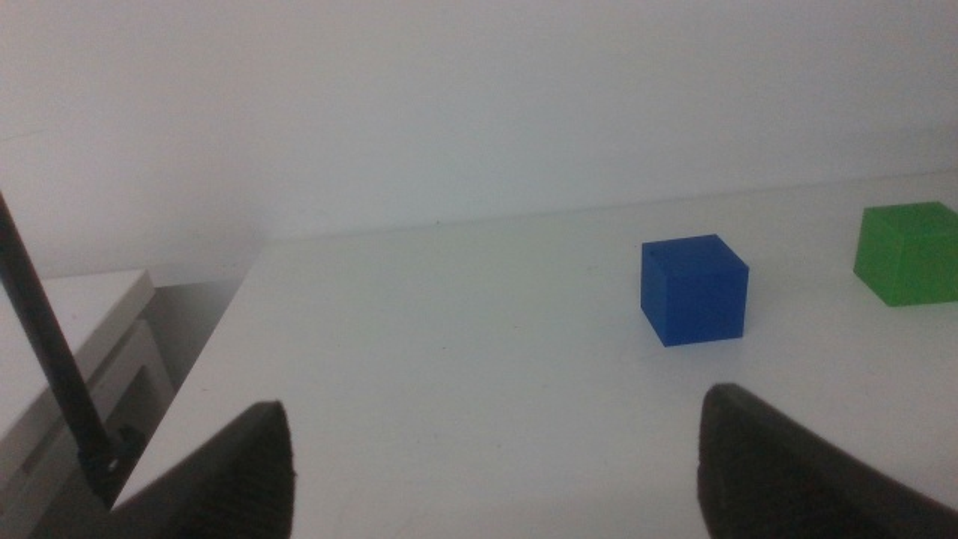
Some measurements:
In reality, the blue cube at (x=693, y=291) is 2.7 inches wide.
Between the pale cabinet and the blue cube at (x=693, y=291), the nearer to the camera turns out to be the blue cube.
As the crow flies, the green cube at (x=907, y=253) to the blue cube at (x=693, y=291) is 5.7 inches.
